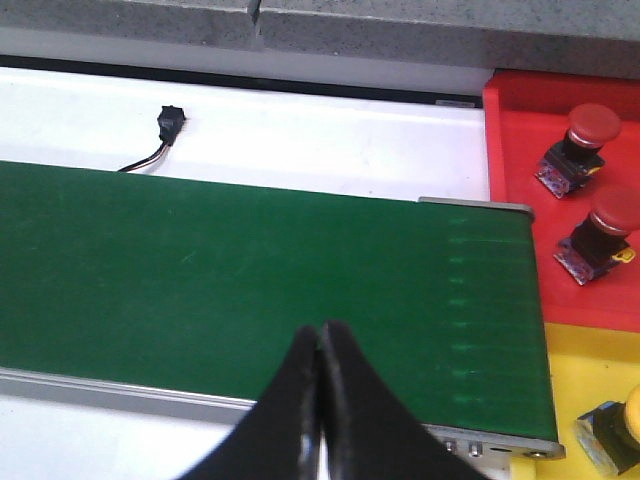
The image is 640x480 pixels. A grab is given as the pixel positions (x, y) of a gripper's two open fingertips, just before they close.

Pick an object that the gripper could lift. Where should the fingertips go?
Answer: [[151, 126], [193, 127]]

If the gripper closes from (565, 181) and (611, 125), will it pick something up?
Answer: Yes

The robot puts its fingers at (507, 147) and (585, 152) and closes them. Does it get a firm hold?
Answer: No

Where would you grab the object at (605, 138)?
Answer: [[543, 132], [617, 164]]

